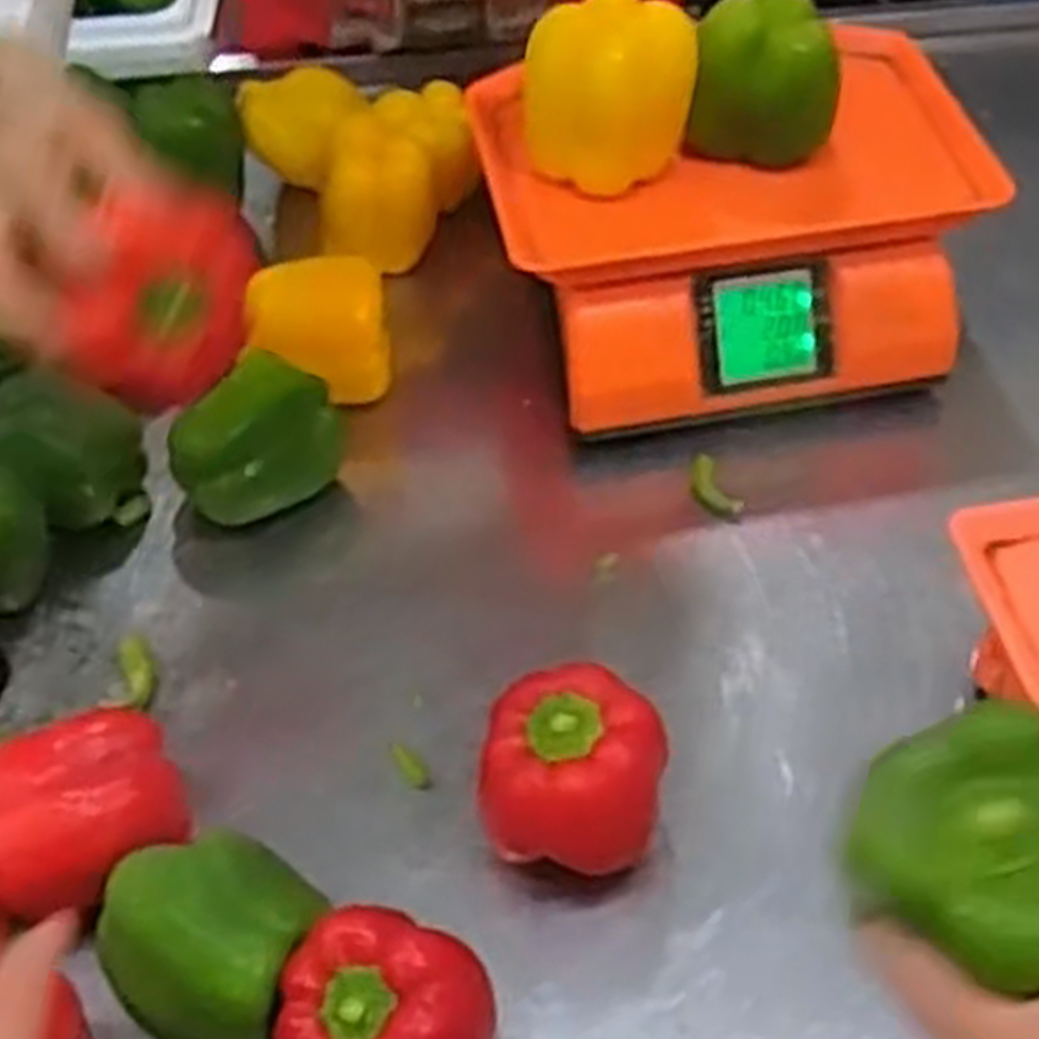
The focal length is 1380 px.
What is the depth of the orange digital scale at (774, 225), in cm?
82.4
